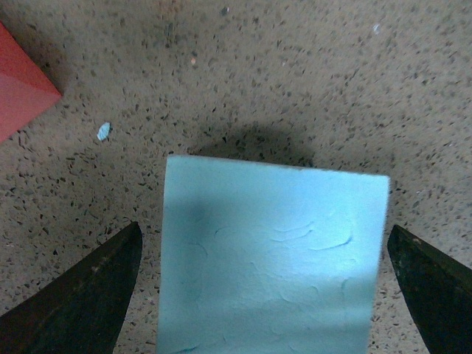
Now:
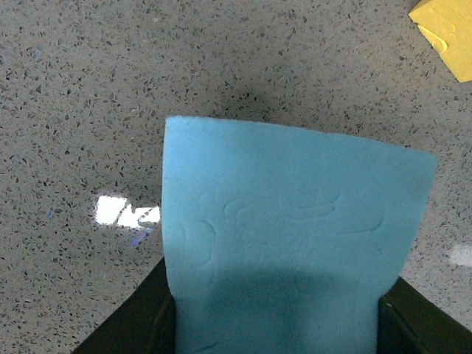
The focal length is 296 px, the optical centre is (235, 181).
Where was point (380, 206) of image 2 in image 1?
moved
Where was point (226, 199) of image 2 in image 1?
moved
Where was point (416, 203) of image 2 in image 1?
moved
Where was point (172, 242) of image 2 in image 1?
moved
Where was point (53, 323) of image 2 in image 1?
out of view
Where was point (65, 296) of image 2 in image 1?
out of view
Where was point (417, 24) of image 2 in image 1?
out of view
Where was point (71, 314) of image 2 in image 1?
out of view
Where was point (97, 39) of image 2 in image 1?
[370, 126]
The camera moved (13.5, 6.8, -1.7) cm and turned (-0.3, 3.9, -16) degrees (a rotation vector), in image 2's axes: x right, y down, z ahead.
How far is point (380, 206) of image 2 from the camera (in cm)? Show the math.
Same point in image 1: it moved, so can't triangulate
Depth by eye ≈ 6.5 cm
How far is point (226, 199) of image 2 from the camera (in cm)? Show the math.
Same point in image 1: it moved, so can't triangulate
Depth by eye ≈ 6.2 cm
